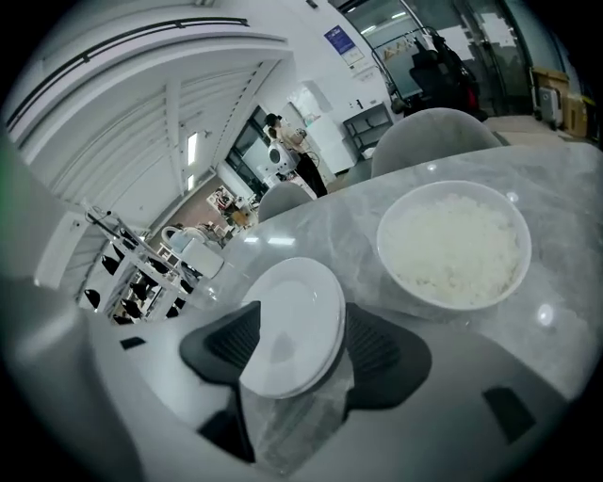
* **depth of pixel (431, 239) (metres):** 0.08
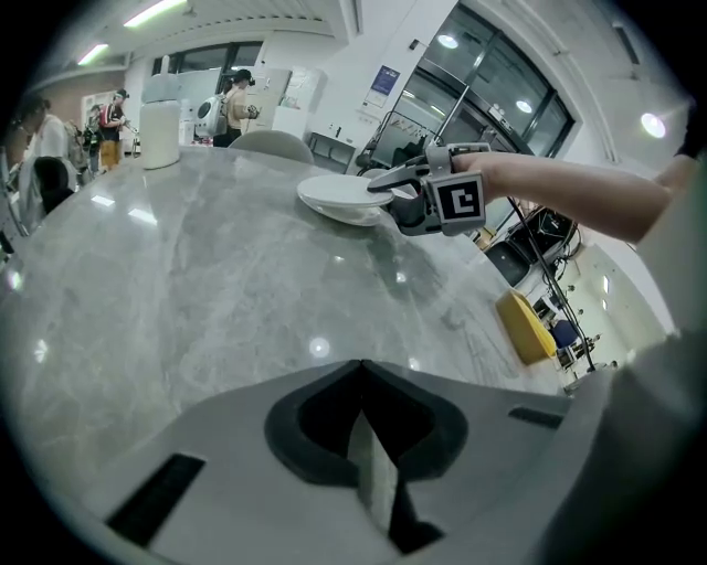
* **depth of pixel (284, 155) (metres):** 0.41
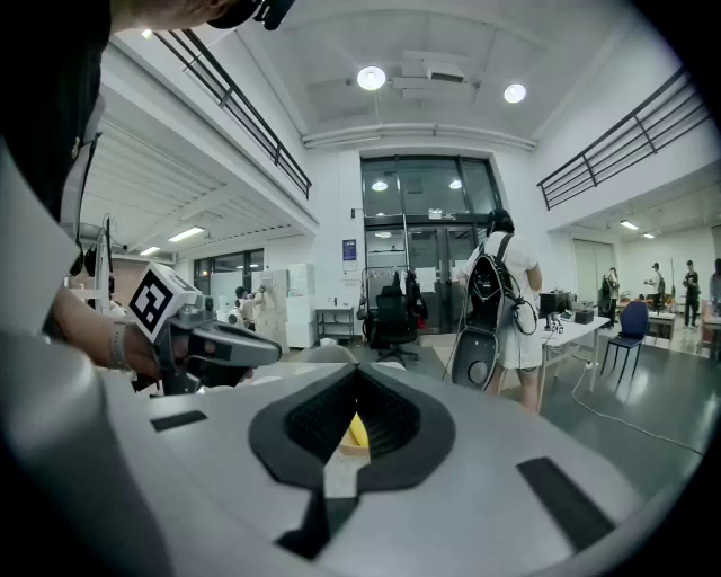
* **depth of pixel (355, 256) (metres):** 3.63
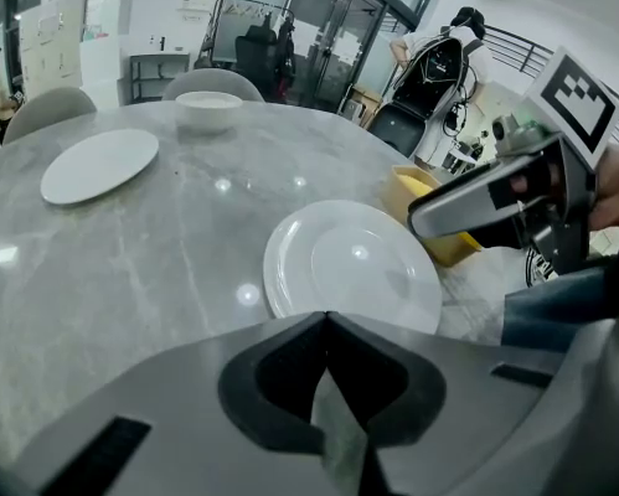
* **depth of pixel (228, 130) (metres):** 0.26
